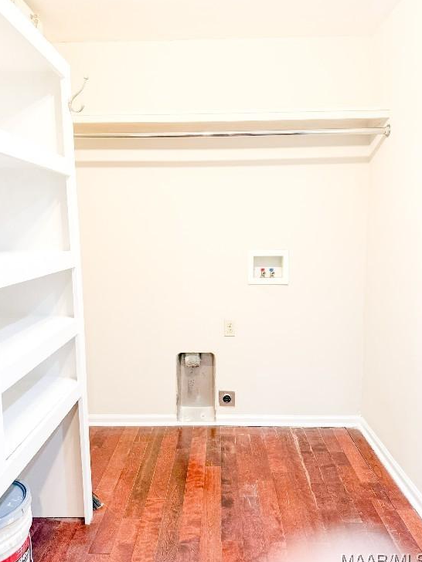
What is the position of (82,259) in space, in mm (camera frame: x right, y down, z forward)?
(-849, -140, 2513)

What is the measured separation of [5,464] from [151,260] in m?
1.59

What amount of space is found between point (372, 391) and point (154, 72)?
2.40 meters

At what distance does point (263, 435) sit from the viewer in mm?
2482

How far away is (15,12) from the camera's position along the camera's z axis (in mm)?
1133

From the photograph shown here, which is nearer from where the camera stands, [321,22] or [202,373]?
[321,22]

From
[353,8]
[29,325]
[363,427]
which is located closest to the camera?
[29,325]

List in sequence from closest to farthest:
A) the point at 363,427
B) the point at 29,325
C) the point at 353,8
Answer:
the point at 29,325 < the point at 353,8 < the point at 363,427

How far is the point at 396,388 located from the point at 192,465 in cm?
120

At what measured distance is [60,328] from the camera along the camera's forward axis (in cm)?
148

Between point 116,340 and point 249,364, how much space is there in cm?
91

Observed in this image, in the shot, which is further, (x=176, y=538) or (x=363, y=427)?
(x=363, y=427)

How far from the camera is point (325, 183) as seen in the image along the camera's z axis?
2433 millimetres

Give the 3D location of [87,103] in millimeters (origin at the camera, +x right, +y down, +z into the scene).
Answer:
(-771, -1109, 2383)

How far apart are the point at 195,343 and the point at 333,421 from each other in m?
1.08

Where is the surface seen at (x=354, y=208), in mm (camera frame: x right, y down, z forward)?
(913, -465, 2445)

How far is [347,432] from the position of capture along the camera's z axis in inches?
99.2

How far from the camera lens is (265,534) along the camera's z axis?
165 cm

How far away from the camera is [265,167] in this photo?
2.42m

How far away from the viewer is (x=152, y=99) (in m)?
2.37

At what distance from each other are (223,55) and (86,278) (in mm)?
1641

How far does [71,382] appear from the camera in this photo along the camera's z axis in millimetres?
1636

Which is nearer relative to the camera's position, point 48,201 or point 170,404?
point 48,201
